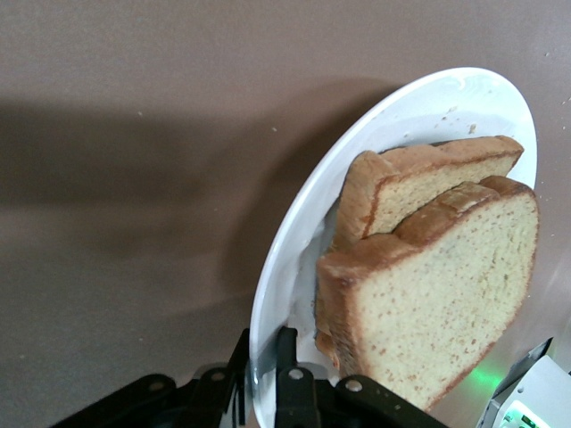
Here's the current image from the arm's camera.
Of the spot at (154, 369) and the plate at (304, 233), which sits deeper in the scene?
spot at (154, 369)
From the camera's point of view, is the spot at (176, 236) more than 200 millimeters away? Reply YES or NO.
NO
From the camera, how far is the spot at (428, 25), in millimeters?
169
